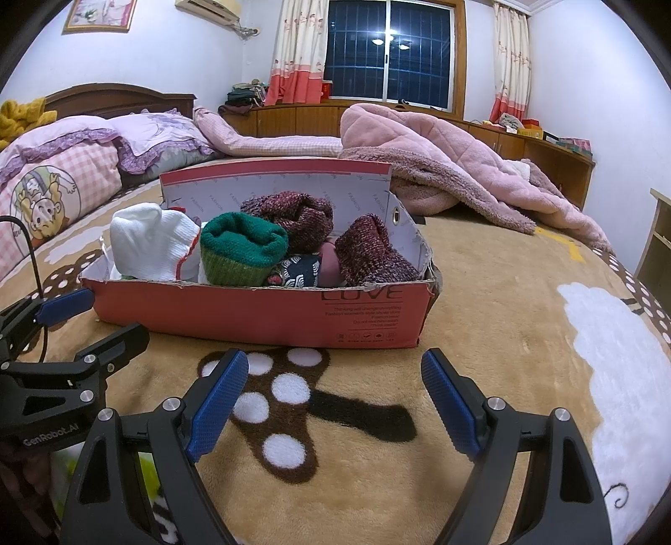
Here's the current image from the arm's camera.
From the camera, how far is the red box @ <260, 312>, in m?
Somewhere near 0.140 m.
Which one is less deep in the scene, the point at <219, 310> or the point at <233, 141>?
The closer one is the point at <219, 310>.
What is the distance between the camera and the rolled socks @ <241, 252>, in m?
0.129 m or so.
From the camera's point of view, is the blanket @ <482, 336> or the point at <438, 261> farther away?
My answer is the point at <438, 261>.
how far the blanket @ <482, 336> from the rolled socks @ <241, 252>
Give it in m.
I get 0.171 m.
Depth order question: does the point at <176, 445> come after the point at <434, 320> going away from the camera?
No
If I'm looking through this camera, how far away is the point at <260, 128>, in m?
2.045 m, roughly.
